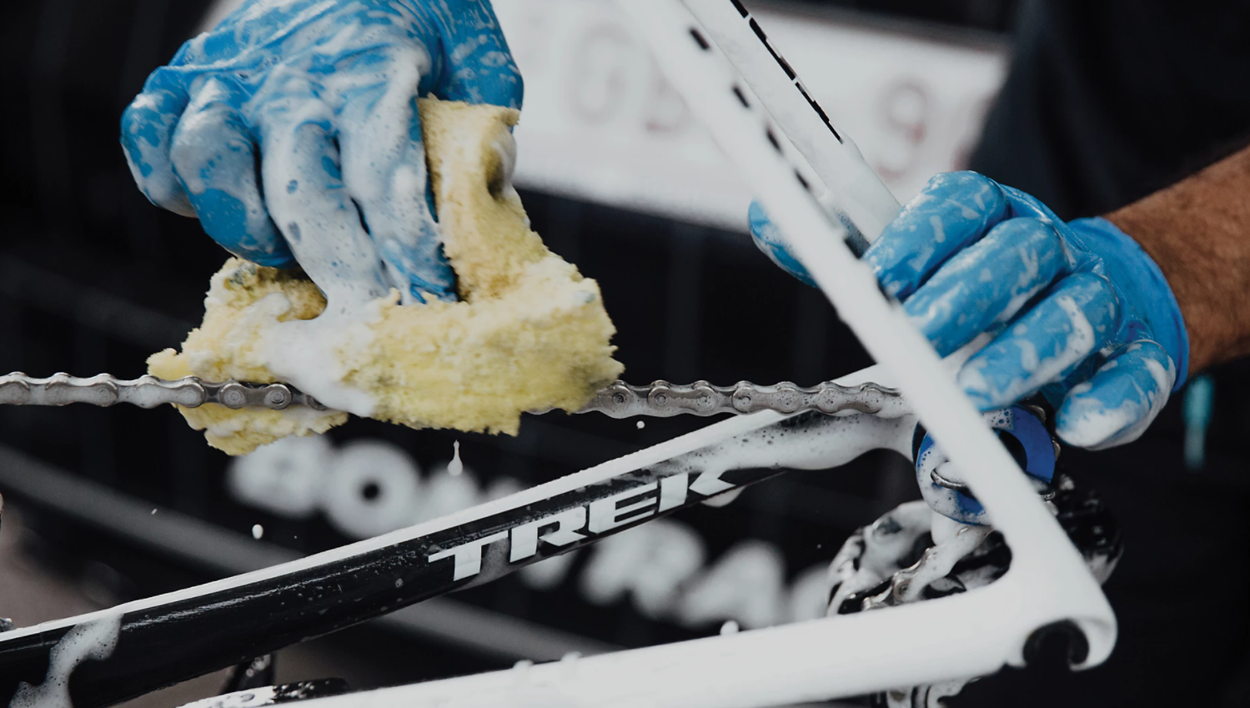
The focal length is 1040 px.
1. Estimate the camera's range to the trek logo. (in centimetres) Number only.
32.7
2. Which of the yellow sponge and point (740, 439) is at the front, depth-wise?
yellow sponge
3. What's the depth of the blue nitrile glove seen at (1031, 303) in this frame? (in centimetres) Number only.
29.2
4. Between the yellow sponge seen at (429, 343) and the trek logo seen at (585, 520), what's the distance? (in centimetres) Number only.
8.1
